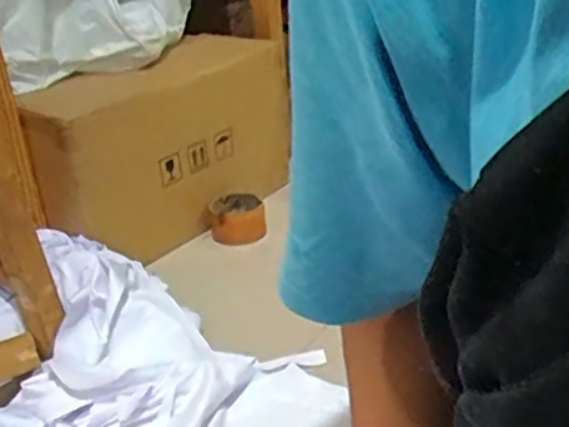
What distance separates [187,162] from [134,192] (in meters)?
0.09

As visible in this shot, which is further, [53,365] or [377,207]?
[53,365]

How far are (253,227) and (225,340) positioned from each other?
6.76 inches

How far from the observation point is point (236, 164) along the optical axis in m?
1.08

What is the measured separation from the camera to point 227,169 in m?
1.07

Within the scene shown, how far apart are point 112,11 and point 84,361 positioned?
1.636ft

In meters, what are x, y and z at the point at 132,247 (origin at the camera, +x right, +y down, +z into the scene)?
(-0.214, 0.048, 1.008)

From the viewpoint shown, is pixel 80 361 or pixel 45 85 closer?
pixel 80 361

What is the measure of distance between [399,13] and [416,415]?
0.28 meters

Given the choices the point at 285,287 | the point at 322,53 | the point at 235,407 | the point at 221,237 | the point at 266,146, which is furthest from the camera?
the point at 266,146

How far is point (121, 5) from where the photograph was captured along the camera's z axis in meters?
0.97

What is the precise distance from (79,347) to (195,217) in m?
0.35

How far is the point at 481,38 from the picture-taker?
9.29 inches

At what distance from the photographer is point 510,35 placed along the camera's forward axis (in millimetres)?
230

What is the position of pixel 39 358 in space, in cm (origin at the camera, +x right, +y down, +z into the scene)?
(-25.7, 15.2, 74.1)

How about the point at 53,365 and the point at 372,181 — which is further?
the point at 53,365

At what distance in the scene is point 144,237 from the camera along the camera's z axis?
100.8cm

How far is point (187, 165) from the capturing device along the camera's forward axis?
1002 millimetres

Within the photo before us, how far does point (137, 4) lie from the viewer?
101.2 centimetres

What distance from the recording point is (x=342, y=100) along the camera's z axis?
288mm

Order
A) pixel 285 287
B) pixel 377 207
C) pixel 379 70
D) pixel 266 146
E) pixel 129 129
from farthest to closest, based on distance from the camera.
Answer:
pixel 266 146
pixel 129 129
pixel 285 287
pixel 377 207
pixel 379 70

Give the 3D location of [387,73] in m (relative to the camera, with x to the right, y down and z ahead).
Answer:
(0.036, -0.050, 0.258)

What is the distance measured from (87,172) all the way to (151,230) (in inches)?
5.97
